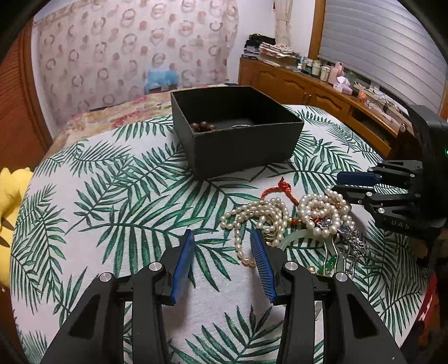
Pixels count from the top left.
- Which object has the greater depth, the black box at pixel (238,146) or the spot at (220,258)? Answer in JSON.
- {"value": "black box at pixel (238,146)"}
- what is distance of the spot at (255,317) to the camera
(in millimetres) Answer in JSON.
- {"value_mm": 97}
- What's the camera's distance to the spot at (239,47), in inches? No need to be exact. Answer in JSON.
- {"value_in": 62}
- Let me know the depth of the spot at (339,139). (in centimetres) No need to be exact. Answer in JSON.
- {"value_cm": 27}
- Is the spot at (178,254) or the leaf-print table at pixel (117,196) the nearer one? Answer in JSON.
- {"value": "spot at (178,254)"}
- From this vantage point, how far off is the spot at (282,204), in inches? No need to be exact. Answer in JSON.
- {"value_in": 6}
